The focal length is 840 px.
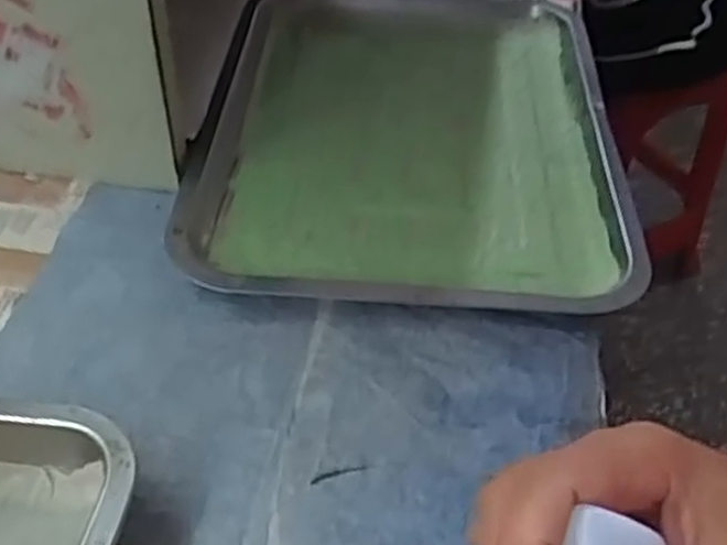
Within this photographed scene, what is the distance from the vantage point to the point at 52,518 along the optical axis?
0.35 metres

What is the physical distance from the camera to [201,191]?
48.8cm

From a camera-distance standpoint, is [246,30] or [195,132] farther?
[246,30]

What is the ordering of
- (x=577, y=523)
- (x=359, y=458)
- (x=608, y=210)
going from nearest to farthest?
(x=577, y=523) → (x=359, y=458) → (x=608, y=210)

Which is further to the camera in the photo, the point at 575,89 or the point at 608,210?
the point at 575,89

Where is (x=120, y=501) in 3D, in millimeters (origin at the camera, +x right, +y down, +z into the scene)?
(-93, 88, 324)

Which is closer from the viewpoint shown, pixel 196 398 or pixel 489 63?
pixel 196 398

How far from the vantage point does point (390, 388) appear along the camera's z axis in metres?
0.41

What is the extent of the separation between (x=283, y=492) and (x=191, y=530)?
1.66 inches

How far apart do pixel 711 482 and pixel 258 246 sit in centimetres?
28.2

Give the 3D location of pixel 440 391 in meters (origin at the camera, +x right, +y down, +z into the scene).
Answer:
(0.037, 0.057, 0.405)

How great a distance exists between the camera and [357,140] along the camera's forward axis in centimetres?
55.0

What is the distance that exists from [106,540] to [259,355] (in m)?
0.13

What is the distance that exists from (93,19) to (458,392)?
10.36 inches

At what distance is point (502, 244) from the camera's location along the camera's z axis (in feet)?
1.58

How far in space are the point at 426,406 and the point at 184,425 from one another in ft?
0.38

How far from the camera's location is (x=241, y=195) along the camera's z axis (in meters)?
0.50

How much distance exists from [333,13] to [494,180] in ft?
0.64

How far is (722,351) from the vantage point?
1272 mm

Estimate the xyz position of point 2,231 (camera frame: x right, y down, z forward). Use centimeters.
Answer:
(-20.6, -2.3, 48.1)

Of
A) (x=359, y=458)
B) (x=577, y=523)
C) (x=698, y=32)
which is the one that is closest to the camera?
(x=577, y=523)

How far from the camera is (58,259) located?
0.47 m

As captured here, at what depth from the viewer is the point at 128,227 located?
0.48 metres
